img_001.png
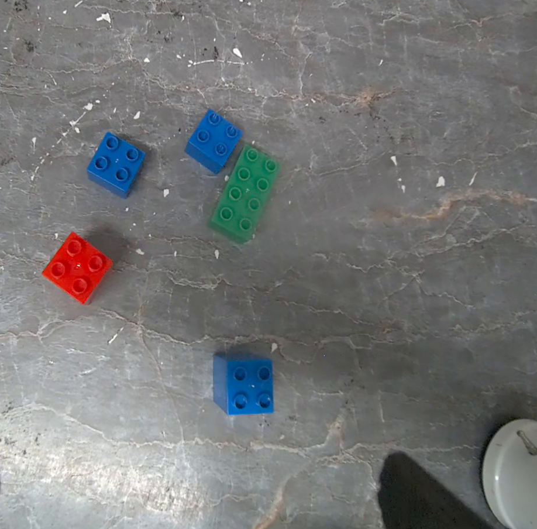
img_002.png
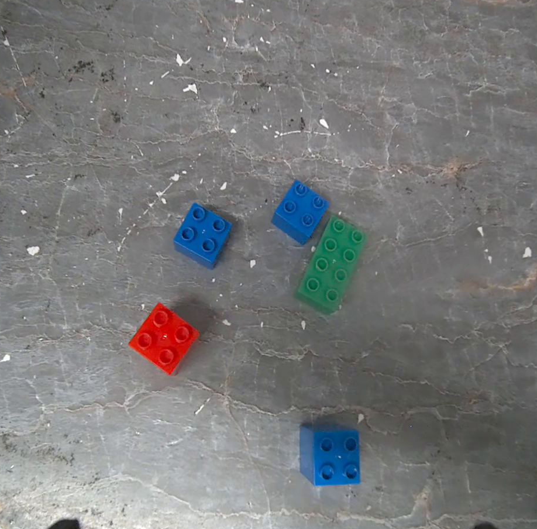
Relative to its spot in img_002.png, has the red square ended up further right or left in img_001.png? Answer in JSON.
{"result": "left"}

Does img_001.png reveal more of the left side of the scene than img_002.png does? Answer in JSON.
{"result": "no"}

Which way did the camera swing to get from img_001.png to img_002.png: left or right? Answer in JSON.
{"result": "left"}

